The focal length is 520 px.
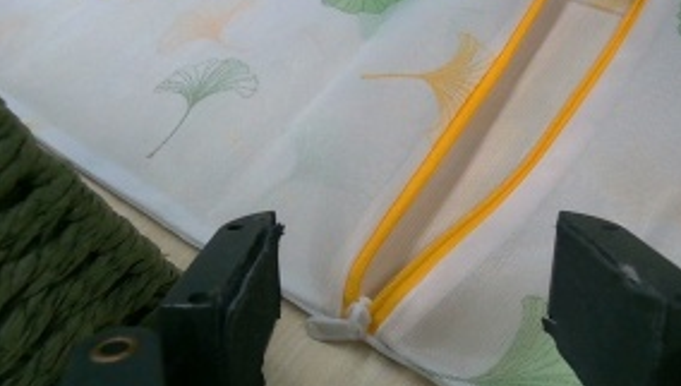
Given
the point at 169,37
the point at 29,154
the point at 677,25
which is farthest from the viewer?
the point at 169,37

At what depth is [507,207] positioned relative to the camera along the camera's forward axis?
18.0 centimetres

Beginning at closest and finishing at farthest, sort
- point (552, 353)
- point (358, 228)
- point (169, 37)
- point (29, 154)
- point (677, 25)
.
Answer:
point (29, 154)
point (552, 353)
point (358, 228)
point (677, 25)
point (169, 37)

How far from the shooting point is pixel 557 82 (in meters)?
0.212

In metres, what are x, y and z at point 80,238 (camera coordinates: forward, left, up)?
(0.097, 0.047, -0.008)

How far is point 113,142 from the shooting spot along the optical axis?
23.4 centimetres

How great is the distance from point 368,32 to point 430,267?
5.09 inches

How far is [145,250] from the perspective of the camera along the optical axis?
111mm

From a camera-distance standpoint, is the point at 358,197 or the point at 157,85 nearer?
the point at 358,197

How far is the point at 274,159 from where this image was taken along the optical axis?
0.701 feet

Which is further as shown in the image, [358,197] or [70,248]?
[358,197]

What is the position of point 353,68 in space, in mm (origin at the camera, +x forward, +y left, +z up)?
(237, -6, 56)

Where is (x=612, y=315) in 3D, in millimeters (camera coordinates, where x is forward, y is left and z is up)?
(77, -42, -19)

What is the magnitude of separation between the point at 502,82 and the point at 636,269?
15.5cm

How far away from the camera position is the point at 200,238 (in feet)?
0.641

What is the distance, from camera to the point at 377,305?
0.163m

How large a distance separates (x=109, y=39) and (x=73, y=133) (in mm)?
64

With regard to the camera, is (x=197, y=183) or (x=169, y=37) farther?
(x=169, y=37)

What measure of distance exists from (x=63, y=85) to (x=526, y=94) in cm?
21.7

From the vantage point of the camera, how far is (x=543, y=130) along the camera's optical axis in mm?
199

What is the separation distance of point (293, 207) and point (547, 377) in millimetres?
105

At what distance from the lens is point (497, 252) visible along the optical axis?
6.66 inches

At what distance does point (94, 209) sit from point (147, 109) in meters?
0.157
